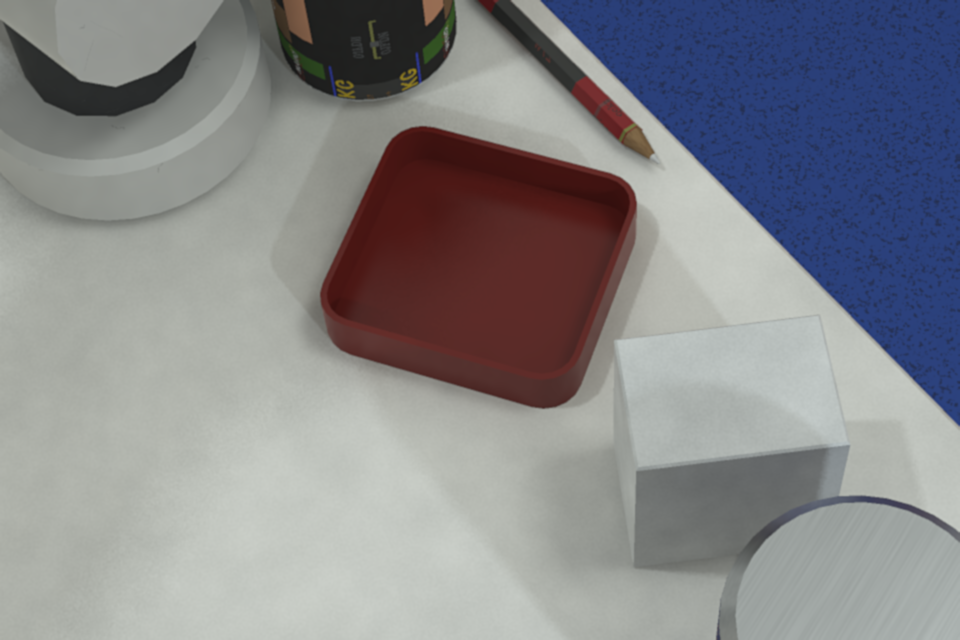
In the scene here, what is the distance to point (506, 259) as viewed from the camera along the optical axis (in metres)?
0.692

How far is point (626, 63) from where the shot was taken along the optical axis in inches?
60.88

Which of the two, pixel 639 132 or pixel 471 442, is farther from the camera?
pixel 639 132

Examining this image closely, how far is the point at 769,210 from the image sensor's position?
1.469 m

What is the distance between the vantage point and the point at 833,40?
5.074 feet

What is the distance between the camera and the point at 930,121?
1502mm

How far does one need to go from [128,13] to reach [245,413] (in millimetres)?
137

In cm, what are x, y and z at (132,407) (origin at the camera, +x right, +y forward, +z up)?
(-11.7, 67.3, -2.9)

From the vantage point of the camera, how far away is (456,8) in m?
0.755

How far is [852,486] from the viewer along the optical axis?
2.111ft

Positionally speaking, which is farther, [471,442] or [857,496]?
[471,442]

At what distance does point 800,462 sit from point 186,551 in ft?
0.659

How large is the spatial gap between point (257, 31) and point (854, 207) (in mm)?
832

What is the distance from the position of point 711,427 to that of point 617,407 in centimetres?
4.5

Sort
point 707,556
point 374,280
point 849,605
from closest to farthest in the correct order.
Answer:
point 849,605 < point 707,556 < point 374,280

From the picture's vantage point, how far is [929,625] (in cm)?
50.1

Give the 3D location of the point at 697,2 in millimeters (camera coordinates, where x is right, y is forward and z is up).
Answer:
(171, 1574, 250)
